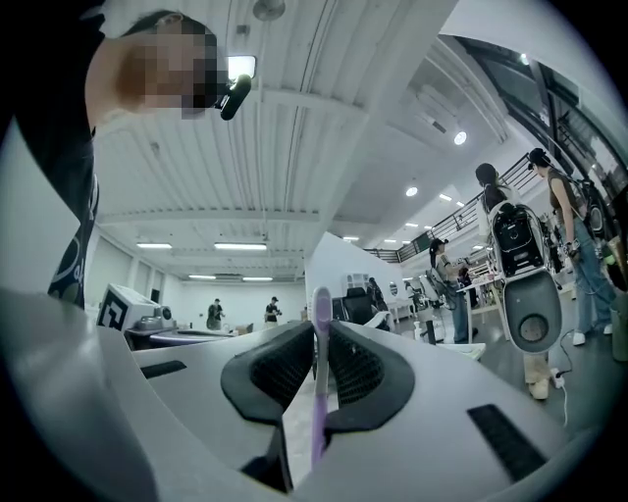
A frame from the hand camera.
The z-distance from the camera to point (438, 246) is 1.847 m.
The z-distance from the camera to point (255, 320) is 5.495 m.
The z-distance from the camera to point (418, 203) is 7.017 m.
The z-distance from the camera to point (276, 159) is 1.689 m.
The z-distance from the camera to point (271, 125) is 1.286 m.
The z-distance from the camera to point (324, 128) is 1.399 m.
